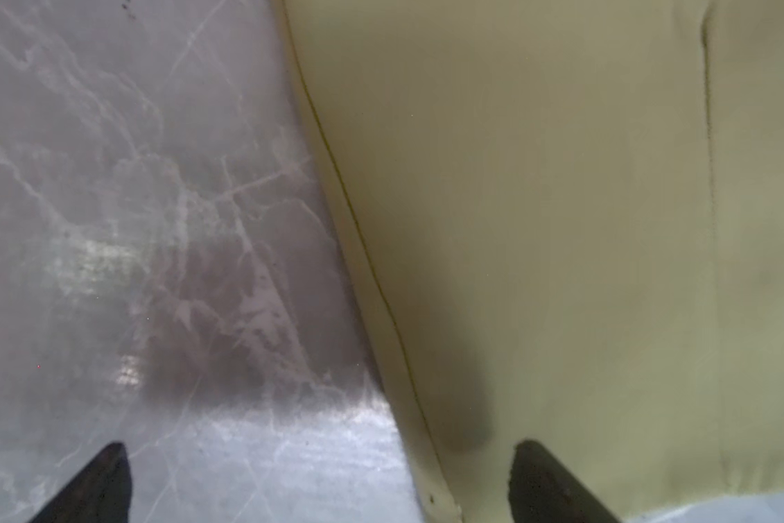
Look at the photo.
Relative to the gripper, the cloth seen at column 643, row 22 is on the right.
For the fingertips to be even with the cloth seen at column 643, row 22, the arm must advance 5.1 centimeters.
